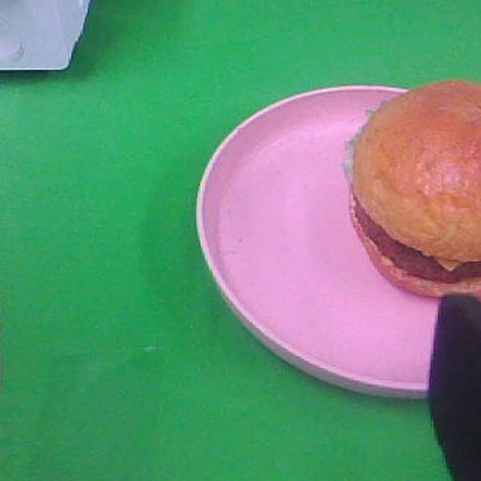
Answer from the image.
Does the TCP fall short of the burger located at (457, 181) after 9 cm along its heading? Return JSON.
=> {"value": true}
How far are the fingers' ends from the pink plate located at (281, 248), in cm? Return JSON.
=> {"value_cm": 30.6}
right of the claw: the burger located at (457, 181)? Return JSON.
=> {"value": true}
